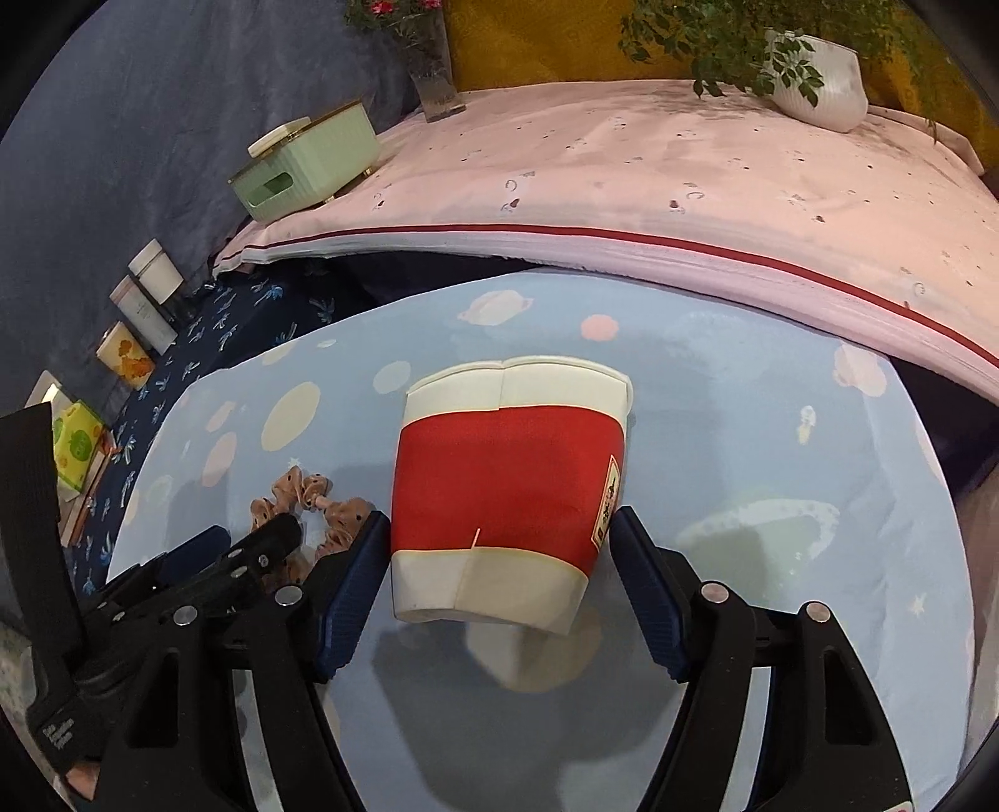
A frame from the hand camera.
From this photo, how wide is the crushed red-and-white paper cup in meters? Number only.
0.068
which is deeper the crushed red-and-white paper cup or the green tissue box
green tissue box
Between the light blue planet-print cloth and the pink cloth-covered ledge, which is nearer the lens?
light blue planet-print cloth
